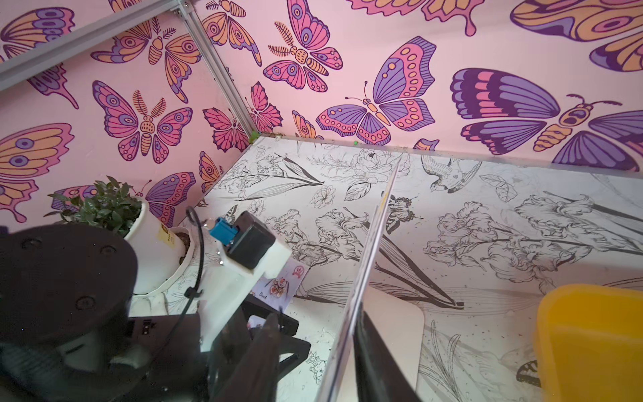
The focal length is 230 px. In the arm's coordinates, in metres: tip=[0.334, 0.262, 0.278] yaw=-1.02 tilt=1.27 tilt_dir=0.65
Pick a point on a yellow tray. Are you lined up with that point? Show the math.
Yellow tray: at (572, 317)
Where the gripper would land if lowered straight down: below the picture
Gap right in the picture ≈ 0.218 m
Gap up in the picture ≈ 0.061 m
Picture right, in the arm's axes = (cos(yaw), sin(yaw)) = (cos(-1.02), sin(-1.02)) = (0.523, -0.852)
Picture up, in the arm's axes = (-sin(yaw), cos(yaw)) = (0.852, 0.523)
Move = gap right × picture right + gap up × picture up = 0.218 × (0.523, -0.852) + 0.061 × (0.852, 0.523) = (0.166, -0.154) m
Goal = tip + move = (0.334, 0.262) + (0.166, -0.154) = (0.500, 0.108) m
Distance to move = √(0.166² + (-0.154)²) = 0.226 m
Lined up (within 0.02 m)? 0.226 ≥ 0.02, so no
